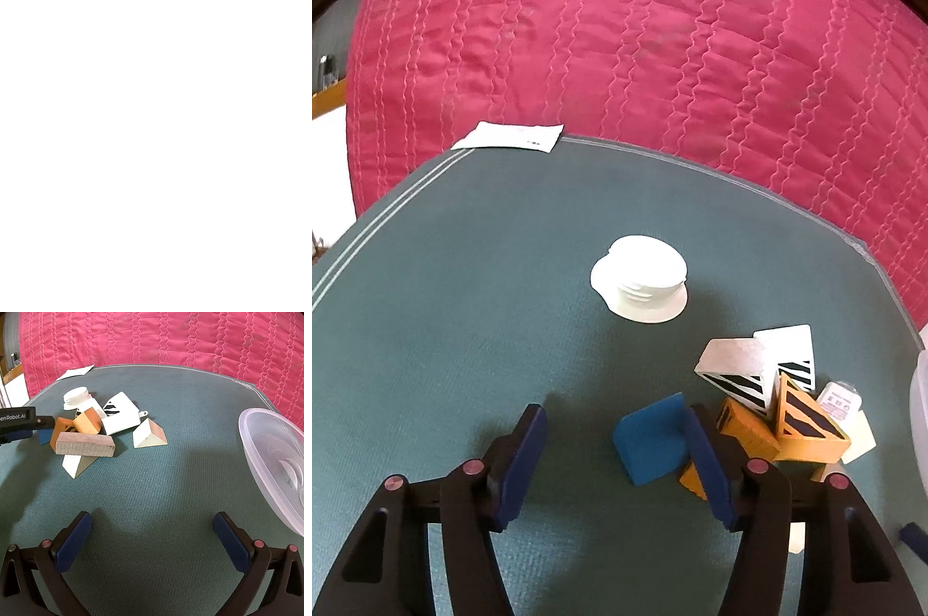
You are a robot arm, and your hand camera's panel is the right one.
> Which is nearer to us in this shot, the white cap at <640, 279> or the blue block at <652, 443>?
The blue block.
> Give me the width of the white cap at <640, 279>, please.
0.060 m.
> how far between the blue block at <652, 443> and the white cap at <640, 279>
0.090 m.
